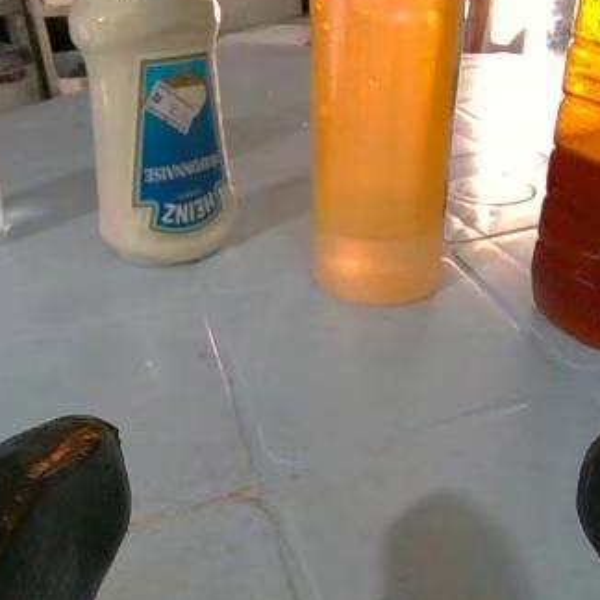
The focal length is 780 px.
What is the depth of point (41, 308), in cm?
32.2
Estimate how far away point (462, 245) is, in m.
0.357
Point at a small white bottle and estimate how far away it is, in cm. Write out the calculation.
Location: (143, 26)
Edges: (93, 121), (218, 110)
Size in the image = √((218 − 93)² + (121 − 110)²) = 125 px
Real size ≈ 5.1 cm
Distance from the camera = focal length × real size ÷ size in the image = 780 × 5.1 ÷ 125 = 31.8 cm
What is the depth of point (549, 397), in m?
0.258
